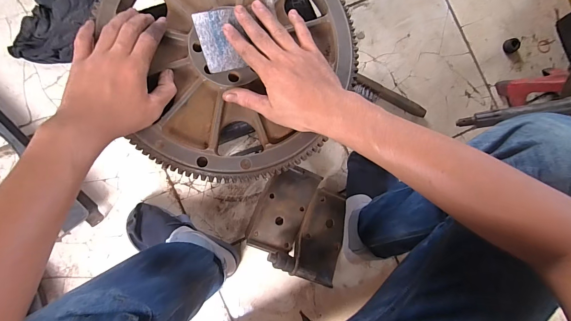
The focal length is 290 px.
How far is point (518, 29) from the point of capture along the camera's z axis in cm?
74.2

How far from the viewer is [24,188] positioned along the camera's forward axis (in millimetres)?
235

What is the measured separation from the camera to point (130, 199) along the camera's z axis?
0.663 m

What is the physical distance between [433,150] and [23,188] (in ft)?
1.136

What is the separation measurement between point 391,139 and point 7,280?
12.63 inches

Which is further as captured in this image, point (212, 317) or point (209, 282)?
point (212, 317)

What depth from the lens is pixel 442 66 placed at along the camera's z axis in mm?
735

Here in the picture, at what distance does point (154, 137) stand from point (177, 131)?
0.027 metres

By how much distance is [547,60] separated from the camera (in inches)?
29.10

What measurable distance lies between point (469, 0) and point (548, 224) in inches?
28.76

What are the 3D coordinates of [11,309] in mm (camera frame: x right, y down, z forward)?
(-187, 102, 201)

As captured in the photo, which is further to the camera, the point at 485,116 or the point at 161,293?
the point at 485,116

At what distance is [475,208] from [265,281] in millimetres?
526

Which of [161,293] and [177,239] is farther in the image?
[177,239]

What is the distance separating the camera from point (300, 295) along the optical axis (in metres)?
0.671

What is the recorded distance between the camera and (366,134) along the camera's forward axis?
0.956 feet

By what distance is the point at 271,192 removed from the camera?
0.658 metres

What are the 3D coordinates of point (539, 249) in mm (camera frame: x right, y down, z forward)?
(198, 69, 229)

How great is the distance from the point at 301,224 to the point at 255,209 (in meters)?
0.111

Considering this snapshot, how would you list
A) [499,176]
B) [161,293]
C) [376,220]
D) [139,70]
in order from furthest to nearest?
1. [376,220]
2. [161,293]
3. [139,70]
4. [499,176]

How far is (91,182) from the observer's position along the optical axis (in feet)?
2.127

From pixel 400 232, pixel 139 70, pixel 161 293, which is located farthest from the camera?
pixel 400 232

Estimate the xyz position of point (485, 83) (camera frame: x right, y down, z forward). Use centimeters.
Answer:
(50.5, -19.6, 74.4)
